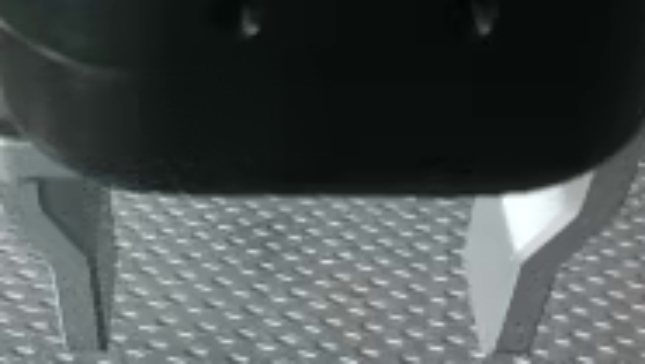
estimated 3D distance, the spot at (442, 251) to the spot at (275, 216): 9.6 cm
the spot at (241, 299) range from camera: 53.3 cm
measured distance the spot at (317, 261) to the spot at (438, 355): 9.3 cm
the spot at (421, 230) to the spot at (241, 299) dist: 12.5 cm
